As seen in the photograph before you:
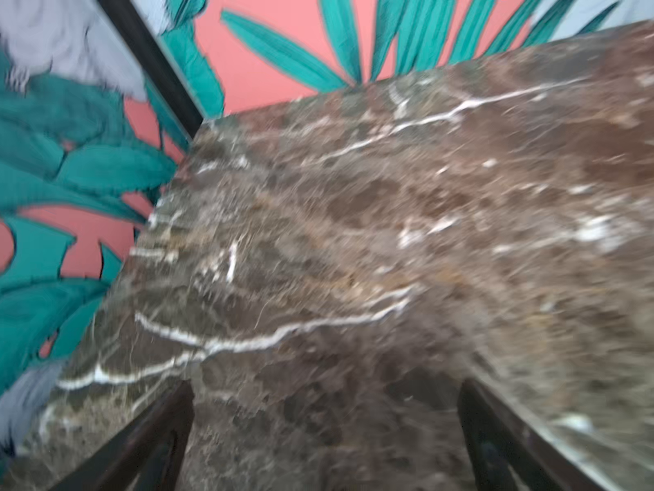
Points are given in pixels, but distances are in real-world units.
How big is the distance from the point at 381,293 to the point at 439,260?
4.7 cm

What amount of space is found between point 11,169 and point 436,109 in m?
0.406

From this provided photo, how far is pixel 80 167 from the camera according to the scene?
291mm

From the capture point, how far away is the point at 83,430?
19.4 cm

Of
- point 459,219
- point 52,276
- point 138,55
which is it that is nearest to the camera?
point 459,219

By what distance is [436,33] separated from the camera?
1.107ft

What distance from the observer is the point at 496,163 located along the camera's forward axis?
0.757ft

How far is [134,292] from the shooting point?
0.255 meters

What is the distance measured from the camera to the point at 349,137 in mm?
301

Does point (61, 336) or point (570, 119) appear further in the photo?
point (61, 336)

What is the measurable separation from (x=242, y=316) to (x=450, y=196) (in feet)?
0.616

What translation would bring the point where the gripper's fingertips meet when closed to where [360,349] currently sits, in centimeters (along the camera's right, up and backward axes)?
(2.4, -1.3, -8.2)

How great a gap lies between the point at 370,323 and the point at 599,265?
0.141m

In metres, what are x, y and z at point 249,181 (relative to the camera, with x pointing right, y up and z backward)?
(-0.086, 0.067, -0.304)

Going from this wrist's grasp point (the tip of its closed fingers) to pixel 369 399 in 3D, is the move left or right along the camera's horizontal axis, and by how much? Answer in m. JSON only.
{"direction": "right", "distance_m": 0.027}

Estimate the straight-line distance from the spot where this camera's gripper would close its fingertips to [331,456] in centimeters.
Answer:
8.0

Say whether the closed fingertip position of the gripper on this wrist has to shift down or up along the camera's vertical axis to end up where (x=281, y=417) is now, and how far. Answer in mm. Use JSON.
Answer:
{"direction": "down", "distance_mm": 48}

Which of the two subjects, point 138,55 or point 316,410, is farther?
point 138,55

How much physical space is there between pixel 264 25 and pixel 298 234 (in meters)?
0.280

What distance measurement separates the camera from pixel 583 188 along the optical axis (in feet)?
0.652

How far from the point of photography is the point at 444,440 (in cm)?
14.3

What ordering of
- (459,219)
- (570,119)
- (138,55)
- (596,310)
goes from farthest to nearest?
(138,55)
(570,119)
(459,219)
(596,310)

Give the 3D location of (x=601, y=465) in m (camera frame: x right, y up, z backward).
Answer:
(0.120, -0.090, -0.126)

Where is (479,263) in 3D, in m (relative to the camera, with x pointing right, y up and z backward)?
(0.103, -0.011, -0.188)

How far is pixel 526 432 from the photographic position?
0.069 metres

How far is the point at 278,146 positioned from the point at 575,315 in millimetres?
301

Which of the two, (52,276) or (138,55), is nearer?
(52,276)
